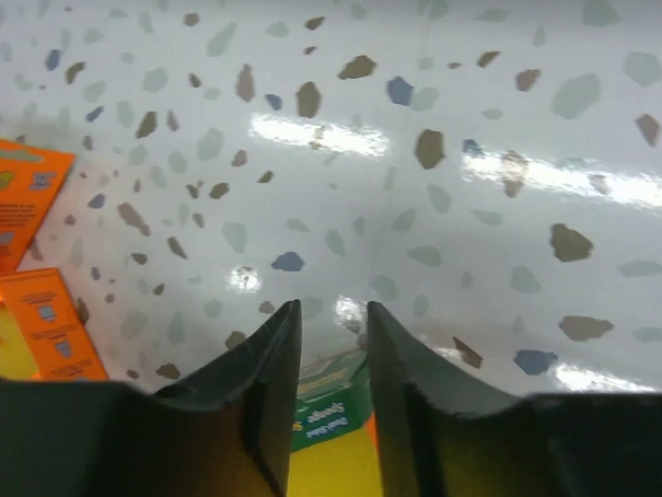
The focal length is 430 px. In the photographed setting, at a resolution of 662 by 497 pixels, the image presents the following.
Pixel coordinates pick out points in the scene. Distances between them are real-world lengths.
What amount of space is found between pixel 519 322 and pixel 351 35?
16.4 centimetres

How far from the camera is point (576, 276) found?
0.190 metres

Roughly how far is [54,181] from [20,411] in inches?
12.21

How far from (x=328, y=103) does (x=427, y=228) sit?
83mm

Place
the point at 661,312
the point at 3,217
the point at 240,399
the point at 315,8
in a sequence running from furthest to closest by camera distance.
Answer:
the point at 3,217 > the point at 315,8 > the point at 661,312 > the point at 240,399

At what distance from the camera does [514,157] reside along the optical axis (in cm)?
19.7

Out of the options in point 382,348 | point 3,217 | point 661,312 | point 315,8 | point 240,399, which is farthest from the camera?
point 3,217

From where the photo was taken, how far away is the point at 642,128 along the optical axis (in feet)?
0.585

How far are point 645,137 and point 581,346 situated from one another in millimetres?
93

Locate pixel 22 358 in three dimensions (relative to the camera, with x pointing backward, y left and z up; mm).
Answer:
(-269, 195, -70)

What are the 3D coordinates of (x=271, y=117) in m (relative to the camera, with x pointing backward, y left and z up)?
(-0.240, 0.033, 0.072)

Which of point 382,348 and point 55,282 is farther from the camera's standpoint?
point 55,282

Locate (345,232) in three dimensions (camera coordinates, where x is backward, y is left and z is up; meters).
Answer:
(-0.228, -0.007, 0.008)

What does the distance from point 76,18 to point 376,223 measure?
0.247 m

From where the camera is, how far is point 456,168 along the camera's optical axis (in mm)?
206

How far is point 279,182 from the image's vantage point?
0.789 ft

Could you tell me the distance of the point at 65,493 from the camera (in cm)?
2.9

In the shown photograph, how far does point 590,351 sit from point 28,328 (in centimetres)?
31.6

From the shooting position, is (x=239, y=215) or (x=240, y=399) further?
(x=239, y=215)

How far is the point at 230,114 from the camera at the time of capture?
24.9 cm

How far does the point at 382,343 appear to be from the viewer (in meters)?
0.103

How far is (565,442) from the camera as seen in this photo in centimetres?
3.0

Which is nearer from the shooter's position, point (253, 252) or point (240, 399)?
point (240, 399)
